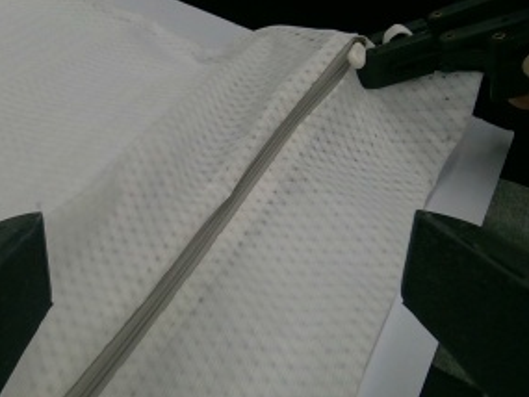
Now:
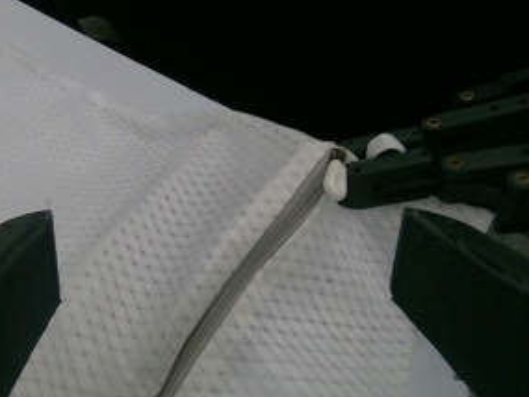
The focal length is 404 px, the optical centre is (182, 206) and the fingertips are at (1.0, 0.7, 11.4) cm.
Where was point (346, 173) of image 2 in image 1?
[365, 51]
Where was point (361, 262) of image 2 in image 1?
[380, 131]
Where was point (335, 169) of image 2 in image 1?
[356, 46]
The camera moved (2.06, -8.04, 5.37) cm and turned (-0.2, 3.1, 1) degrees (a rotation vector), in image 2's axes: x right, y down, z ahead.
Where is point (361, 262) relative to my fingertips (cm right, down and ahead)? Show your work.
In image 1: (380, 131)
Lens distortion: small
With the camera's turn undone = (380, 131) rotated by (0.2, -3.1, -1) degrees = (352, 128)
Disparity in y = 128 - 262 = -134 px
Pixels from centre = 128 - 206 = -78 px
Depth = (focal length · move down - pixels from centre · move ahead) / disparity = (404 · (-8.04) - (-78) · 5.37) / (-134) = (-3248.16 - (-418.86)) / (-134) = -2829.3 / (-134) = 21.1 cm
Right of the camera = (x - centre x) · depth / focal length = (361 - 182) · 21.1 / 404 = 9.3 cm
Down from the camera = (y - centre y) · depth / focal length = (262 - 206) · 21.1 / 404 = 2.9 cm
From the fingertips = (right, down, depth) - fingertips = (9.3, 2.9, 21.1) - (1.0, 0.7, 11.4) = (8.3, 2.2, 9.7) cm
Would the fingertips close on that exact spot? no
